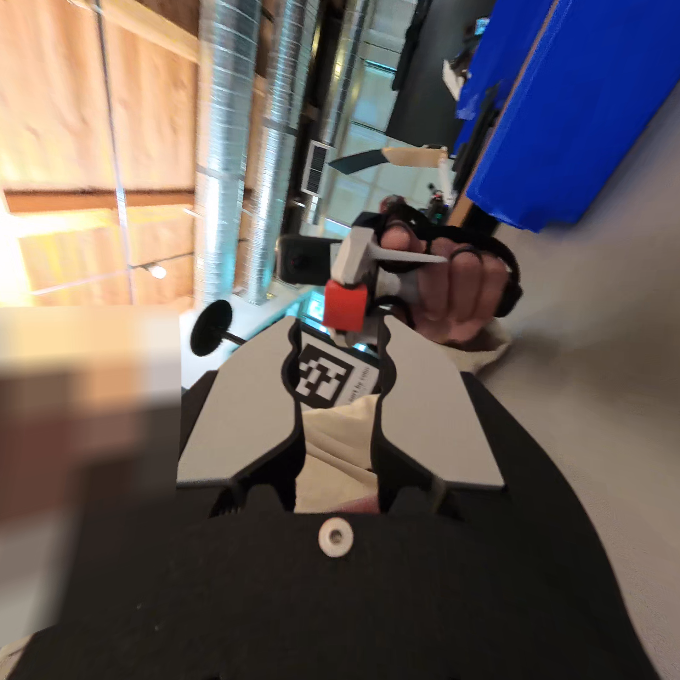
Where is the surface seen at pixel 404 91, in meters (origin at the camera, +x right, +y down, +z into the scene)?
(0.716, -2.766, 3.177)

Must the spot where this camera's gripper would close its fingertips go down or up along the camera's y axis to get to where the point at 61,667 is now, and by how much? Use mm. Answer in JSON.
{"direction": "down", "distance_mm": 52}

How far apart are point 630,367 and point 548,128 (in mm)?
227

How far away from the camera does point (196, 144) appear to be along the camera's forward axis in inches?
118.94

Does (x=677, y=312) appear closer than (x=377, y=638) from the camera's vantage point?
No

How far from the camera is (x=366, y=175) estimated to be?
4783mm

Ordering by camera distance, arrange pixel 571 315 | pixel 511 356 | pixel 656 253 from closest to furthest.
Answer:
pixel 656 253, pixel 571 315, pixel 511 356

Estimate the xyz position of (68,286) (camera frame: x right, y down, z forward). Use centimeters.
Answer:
(-234.4, -46.0, 246.0)

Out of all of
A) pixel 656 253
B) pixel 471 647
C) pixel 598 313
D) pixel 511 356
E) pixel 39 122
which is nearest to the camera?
pixel 471 647

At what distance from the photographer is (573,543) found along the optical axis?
0.172 feet

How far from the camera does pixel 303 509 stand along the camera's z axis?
360mm

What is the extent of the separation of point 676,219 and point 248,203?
432.2cm

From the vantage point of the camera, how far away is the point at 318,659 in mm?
37

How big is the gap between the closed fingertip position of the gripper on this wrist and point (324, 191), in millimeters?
4805

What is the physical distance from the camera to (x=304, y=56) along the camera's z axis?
2.78 m

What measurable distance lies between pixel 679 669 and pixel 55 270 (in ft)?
11.00

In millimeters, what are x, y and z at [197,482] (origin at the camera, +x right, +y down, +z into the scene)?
(-31, 31, 61)

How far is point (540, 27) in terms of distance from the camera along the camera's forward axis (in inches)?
22.95

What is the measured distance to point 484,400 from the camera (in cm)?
8.2

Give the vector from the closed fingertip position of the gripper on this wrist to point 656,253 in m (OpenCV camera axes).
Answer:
(0.188, -0.042, 0.025)

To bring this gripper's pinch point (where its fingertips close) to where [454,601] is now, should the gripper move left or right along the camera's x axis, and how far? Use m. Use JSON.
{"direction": "right", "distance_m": 0.018}

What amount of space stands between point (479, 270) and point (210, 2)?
3155 millimetres

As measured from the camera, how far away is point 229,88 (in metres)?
2.30

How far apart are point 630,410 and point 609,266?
12.0cm

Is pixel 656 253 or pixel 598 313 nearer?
pixel 656 253

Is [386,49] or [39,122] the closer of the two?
[39,122]

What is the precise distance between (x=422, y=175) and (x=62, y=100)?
415.5 centimetres
